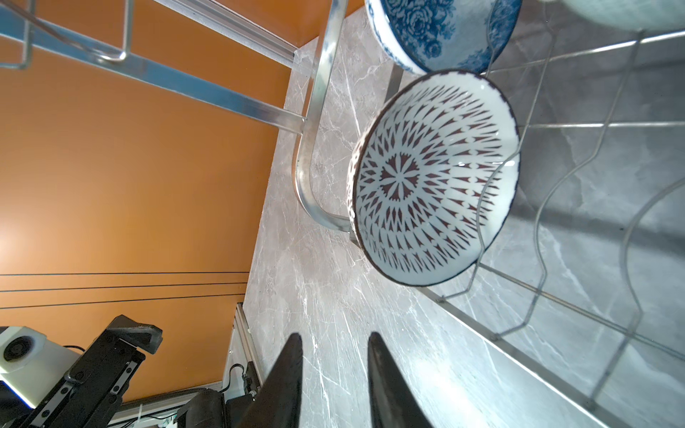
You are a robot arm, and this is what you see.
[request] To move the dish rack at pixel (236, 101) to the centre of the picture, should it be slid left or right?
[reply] right
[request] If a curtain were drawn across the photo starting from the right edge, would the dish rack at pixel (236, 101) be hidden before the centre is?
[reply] no
